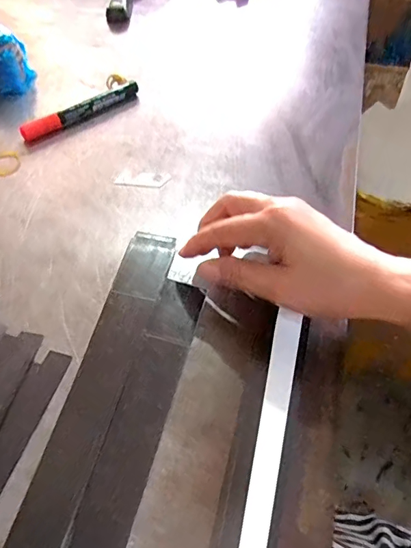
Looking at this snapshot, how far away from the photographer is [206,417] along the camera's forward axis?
0.274 m

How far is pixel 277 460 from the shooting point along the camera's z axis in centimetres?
25.6

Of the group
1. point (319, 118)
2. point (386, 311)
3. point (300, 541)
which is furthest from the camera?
point (319, 118)

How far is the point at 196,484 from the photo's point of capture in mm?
250

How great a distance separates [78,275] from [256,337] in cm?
13.8

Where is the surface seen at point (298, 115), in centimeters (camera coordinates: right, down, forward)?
(10.1, -17.2, 49.8)

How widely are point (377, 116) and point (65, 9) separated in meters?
0.745

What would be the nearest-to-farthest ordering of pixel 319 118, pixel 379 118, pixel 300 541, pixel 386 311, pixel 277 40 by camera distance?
pixel 300 541 < pixel 386 311 < pixel 319 118 < pixel 277 40 < pixel 379 118

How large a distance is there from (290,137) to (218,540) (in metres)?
0.364

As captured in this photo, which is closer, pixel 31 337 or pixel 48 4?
pixel 31 337

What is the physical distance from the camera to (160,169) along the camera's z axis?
1.388ft

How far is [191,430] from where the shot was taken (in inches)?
10.56

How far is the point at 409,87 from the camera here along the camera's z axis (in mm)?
1032

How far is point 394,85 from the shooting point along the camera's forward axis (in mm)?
1043

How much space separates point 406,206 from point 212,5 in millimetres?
448

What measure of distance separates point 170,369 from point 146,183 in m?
0.187

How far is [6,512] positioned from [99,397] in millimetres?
75

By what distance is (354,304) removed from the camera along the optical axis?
270 mm

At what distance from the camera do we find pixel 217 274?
297 millimetres

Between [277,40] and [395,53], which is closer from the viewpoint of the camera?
[277,40]

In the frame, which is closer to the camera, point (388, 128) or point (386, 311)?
point (386, 311)

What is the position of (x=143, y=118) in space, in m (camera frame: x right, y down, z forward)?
(-0.064, -0.161, 0.475)

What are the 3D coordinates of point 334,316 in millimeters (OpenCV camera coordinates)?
(78, 26, 277)
